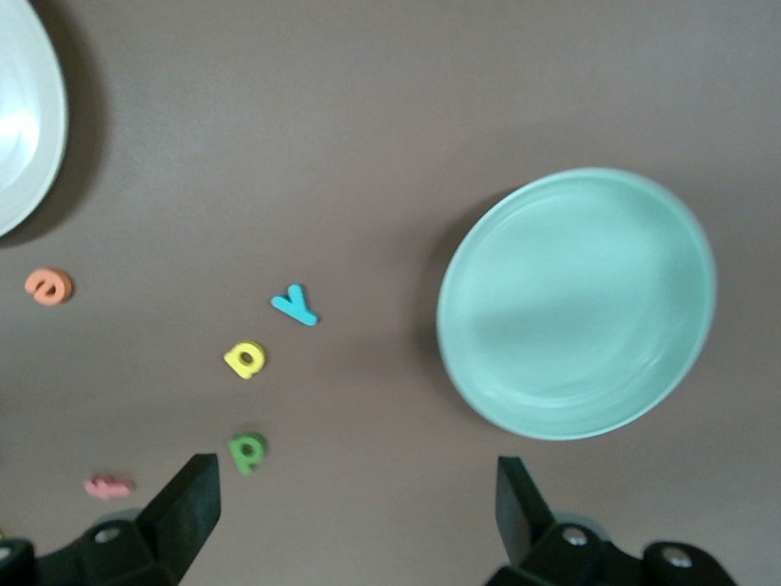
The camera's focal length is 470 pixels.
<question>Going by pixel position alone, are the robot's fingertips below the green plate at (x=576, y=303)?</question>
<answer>Yep.</answer>
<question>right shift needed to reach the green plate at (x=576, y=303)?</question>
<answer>Yep.</answer>
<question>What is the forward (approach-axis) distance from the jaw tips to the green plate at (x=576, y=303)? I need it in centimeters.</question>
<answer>19.4cm.</answer>
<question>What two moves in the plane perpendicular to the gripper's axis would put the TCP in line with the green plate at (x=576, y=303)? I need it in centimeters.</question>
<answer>Right by 15.0cm, up by 3.1cm.</answer>
